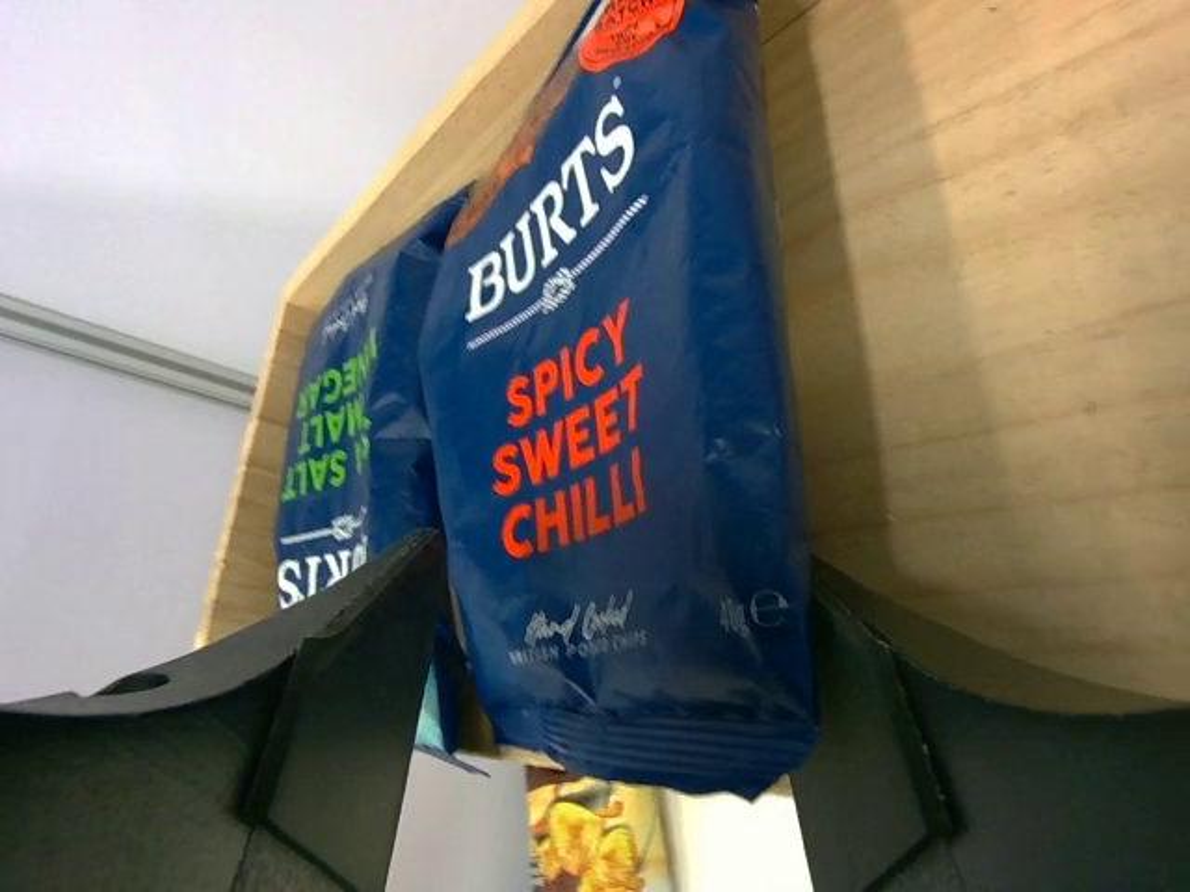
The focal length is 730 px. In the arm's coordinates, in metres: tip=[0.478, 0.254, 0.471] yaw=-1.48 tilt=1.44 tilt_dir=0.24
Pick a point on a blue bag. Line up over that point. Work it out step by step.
Blue bag: pixel (608, 394)
Going straight down, the gripper lands at: (593, 548)
Gap right in the image ≈ 0.020 m
Gap up in the image ≈ 0.021 m
Image right, in the arm's axes = (cos(yaw), sin(yaw)) = (cos(-1.48), sin(-1.48)) = (0.091, -0.996)
Image up, in the arm's axes = (-sin(yaw), cos(yaw)) = (0.996, 0.091)
Move = gap right × image right + gap up × image up = 0.020 × (0.091, -0.996) + 0.021 × (0.996, 0.091) = (0.023, -0.018) m
New position = tip + move = (0.478, 0.254) + (0.023, -0.018) = (0.501, 0.236) m
Distance to move = √(0.023² + (-0.018)²) = 0.029 m
Lined up to begin with (within 0.02 m)? 0.029 ≥ 0.02, so no
